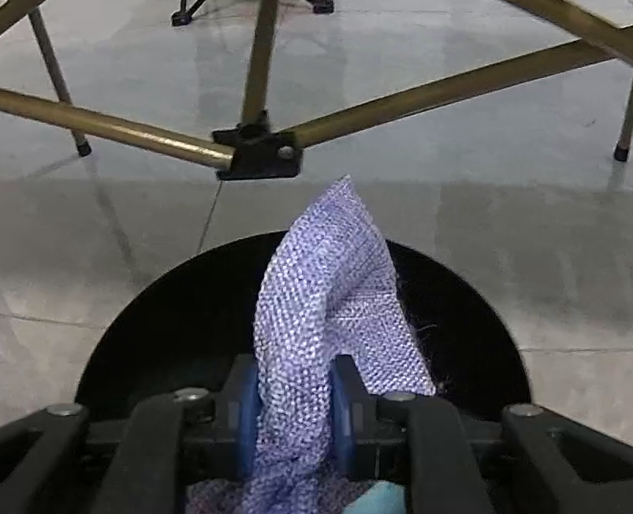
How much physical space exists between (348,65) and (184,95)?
0.958 ft

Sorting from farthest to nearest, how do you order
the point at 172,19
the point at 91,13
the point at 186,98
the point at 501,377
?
the point at 91,13
the point at 172,19
the point at 186,98
the point at 501,377

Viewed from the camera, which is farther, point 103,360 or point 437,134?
point 437,134

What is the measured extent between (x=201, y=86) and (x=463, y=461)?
0.991 metres

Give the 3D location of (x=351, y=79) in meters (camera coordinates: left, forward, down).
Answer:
(-0.059, 0.954, -0.298)

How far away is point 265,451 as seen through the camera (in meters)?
0.117

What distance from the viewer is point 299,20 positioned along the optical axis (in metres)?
1.132

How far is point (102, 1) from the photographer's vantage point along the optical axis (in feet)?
4.456

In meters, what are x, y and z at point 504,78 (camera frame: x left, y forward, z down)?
(-0.095, 0.275, -0.089)

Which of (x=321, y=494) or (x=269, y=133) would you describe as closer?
(x=321, y=494)

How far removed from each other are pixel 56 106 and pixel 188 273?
12.3 cm

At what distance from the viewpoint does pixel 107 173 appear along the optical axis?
0.838 meters

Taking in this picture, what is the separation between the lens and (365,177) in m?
0.781

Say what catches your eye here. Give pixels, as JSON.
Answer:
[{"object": "purple woven cloth", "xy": [333, 317]}]

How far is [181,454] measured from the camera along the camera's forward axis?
83 mm

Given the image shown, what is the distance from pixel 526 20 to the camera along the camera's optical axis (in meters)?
1.081

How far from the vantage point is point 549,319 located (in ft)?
1.970

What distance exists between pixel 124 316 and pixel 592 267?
21.62 inches
